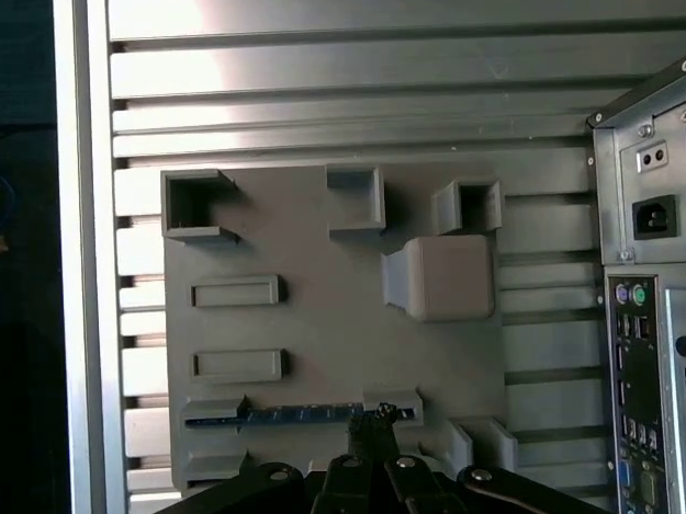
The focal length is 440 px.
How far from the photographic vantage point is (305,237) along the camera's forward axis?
281 mm

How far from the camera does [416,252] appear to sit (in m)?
0.145

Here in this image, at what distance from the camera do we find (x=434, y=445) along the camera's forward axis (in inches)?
10.96

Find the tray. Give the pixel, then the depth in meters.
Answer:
[323,311], 0.280 meters

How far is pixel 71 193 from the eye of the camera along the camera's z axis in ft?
0.938

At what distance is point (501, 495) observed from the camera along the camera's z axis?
3.89 inches

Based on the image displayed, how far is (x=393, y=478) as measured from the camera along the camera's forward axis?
106mm

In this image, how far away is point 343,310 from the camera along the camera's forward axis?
280 mm

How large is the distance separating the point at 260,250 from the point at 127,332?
0.104m

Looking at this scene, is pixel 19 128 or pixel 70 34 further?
pixel 19 128

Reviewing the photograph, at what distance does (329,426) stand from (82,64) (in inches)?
11.52

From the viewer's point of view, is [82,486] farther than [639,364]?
Yes

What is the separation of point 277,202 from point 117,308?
0.415ft

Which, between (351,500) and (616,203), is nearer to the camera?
(351,500)

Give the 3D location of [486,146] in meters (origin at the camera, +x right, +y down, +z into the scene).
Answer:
(0.098, -0.075, 0.296)

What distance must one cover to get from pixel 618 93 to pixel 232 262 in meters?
0.288

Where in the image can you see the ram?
[302,412]

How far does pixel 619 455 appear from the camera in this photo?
271 mm

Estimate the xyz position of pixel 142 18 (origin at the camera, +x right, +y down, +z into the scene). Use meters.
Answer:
(-0.136, -0.162, 0.294)
